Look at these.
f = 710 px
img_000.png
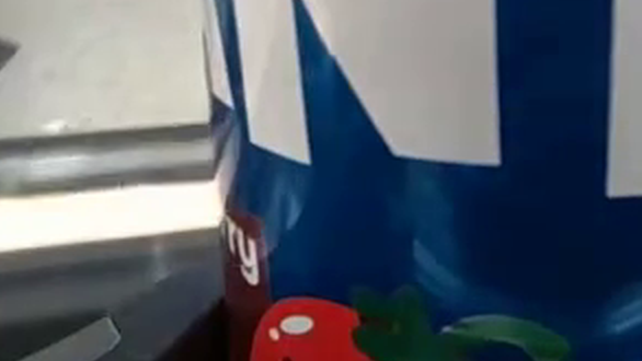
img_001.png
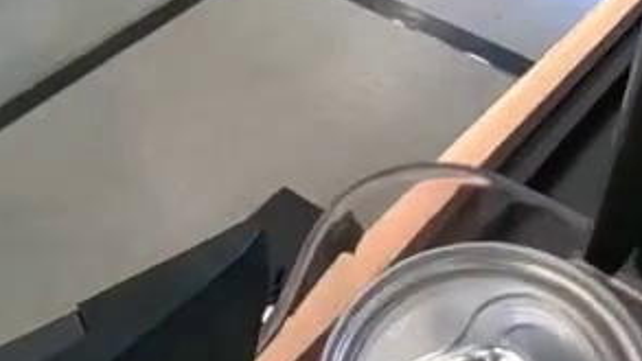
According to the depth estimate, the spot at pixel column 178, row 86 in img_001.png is 1639 mm from the camera.
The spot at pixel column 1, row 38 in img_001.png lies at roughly 1823 mm from the camera.
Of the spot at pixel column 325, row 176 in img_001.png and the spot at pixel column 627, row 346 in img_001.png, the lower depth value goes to the spot at pixel column 627, row 346 in img_001.png.
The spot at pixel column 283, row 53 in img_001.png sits 1671 mm from the camera.
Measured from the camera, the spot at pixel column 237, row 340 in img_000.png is 76 mm away.
